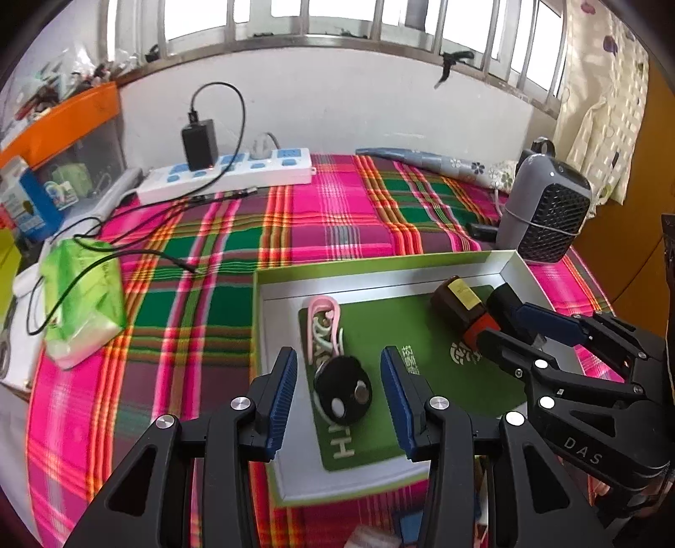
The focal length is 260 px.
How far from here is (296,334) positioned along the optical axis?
0.180 metres

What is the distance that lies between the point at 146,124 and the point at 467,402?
0.670 meters

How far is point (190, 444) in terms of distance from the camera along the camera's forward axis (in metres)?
0.060

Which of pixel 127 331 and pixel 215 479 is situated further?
pixel 127 331

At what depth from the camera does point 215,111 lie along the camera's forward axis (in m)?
0.382

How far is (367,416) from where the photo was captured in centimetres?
14.7

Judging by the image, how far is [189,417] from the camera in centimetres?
13.6

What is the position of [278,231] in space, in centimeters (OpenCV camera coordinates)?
(-5.7, -5.4, 24.9)

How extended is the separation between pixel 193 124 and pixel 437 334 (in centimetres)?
36.7

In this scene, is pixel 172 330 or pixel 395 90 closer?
pixel 172 330

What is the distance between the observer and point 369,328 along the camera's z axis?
0.616 ft

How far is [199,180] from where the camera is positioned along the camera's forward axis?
11.21 inches

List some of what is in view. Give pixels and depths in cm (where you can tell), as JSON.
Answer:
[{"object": "pink clip", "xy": [323, 312], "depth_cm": 18.0}, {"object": "black disc", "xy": [343, 390], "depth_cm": 13.2}, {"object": "green-lined box", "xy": [380, 270], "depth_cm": 19.5}, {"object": "folded umbrella", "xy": [422, 158], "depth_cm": 36.9}, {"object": "white power strip", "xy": [228, 177], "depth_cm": 29.2}, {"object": "green tissue pack", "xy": [80, 304]}]

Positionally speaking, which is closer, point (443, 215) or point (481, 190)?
point (443, 215)

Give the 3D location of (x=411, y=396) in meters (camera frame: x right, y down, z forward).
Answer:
(0.026, 0.038, 0.081)

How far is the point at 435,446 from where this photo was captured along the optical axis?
63 millimetres

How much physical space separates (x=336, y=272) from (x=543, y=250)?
9.45 inches

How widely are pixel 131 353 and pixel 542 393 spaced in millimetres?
267
